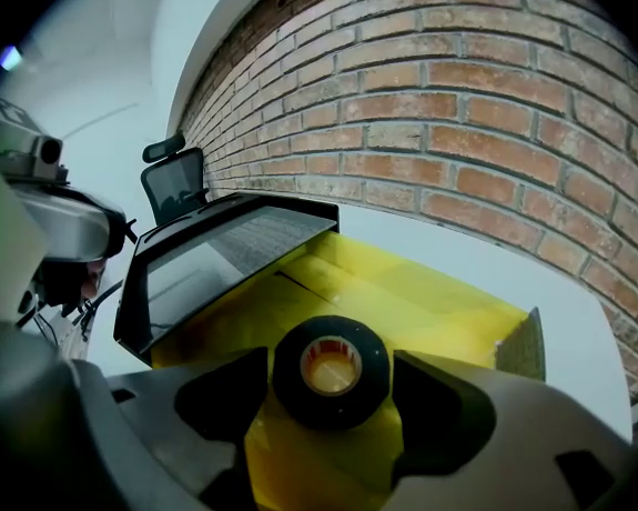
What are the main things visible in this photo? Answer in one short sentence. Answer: A roll of tape, gripper jaws, a yellow-lined box, a white table, an office chair and a brick wall are visible.
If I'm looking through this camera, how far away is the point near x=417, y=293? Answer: approx. 5.2 in
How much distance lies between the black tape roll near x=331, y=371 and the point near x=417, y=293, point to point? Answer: approx. 3.8 in
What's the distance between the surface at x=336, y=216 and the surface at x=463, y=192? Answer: approx. 9.7 in
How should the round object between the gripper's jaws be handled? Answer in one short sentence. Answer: Grip the roll of tape by its opposite outer sides and keep it steady so it doesn't slip or roll away.
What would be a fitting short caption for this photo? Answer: Gripper with tape roll above yellow-lined box
